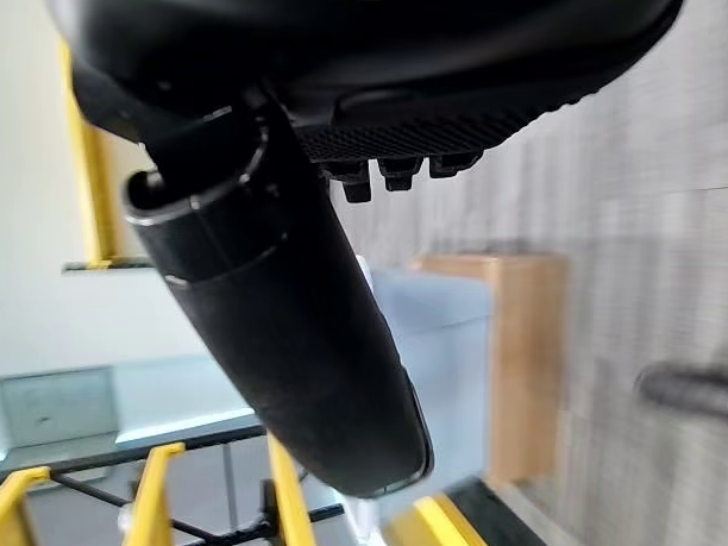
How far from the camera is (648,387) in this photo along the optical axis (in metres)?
0.613

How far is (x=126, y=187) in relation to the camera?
6.5 centimetres

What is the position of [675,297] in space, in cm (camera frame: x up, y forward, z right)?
(-4.1, 58.4, 50.3)

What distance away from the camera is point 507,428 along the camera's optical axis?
79.1cm

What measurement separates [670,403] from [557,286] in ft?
0.945

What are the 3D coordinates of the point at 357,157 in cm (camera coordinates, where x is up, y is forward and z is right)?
(3.1, 9.8, -0.2)

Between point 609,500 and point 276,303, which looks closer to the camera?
point 276,303

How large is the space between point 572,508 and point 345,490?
91.6cm

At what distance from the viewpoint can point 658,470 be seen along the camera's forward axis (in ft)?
1.956

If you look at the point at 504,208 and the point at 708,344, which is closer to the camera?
the point at 708,344

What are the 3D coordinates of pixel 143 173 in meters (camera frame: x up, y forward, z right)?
(0.018, 0.066, -0.040)

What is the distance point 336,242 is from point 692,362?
721 mm

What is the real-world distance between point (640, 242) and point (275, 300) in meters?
0.759

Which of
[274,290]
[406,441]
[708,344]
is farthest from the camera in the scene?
[708,344]

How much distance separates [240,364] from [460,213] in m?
1.133

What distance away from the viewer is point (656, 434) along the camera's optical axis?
0.603 m

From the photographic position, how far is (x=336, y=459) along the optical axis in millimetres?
87

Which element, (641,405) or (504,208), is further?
(504,208)

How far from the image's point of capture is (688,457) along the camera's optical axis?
55.5cm

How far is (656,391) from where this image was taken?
60.0cm

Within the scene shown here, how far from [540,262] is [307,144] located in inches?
32.45

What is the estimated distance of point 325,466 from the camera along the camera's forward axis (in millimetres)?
88

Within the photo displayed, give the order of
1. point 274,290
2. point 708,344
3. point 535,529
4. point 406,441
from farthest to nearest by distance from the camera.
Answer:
1. point 535,529
2. point 708,344
3. point 406,441
4. point 274,290
